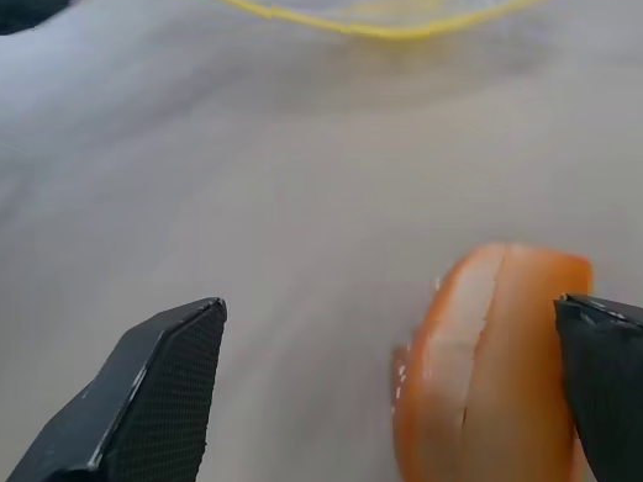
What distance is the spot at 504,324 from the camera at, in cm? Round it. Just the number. 10
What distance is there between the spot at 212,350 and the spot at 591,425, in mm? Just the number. 68
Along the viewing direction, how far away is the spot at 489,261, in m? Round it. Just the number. 0.11
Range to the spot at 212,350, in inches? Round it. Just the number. 4
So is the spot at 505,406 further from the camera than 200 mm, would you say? Nope
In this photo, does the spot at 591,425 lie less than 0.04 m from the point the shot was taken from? Nope
